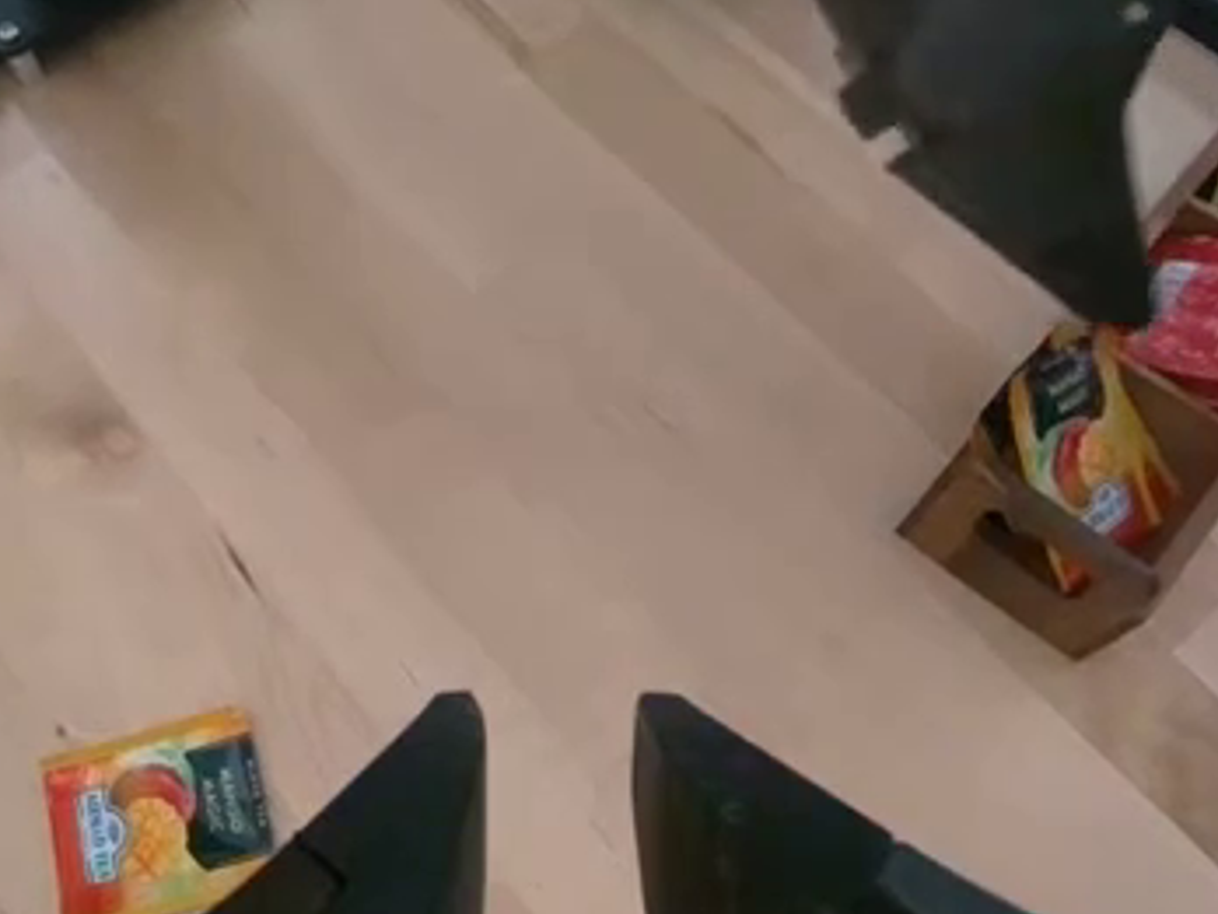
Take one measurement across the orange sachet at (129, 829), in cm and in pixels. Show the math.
True span ≈ 7.5 cm
Opposite edges: (53, 849), (263, 797)
Span in the image = √((263 − 53)² + (849 − 797)²) = 216 px
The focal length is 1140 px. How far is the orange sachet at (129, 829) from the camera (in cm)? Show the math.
Distance = focal length × true span ÷ span in the image = 1140 × 7.5 ÷ 216 = 39.6 cm
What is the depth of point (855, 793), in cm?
39.3
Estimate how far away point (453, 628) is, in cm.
42.2
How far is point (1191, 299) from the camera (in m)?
0.41
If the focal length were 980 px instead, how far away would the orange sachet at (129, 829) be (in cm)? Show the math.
Distance = focal length × true span ÷ span in the image = 980 × 7.5 ÷ 216 = 34.0 cm
